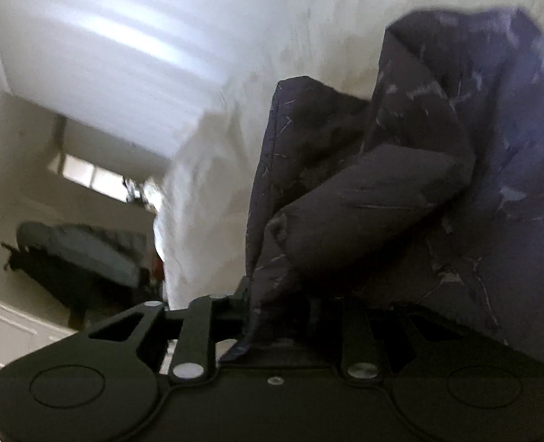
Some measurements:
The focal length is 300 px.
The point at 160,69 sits 1.273 m from the camera.
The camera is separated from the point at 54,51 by 1.137 m.
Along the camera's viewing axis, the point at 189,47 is 1.185 m out.
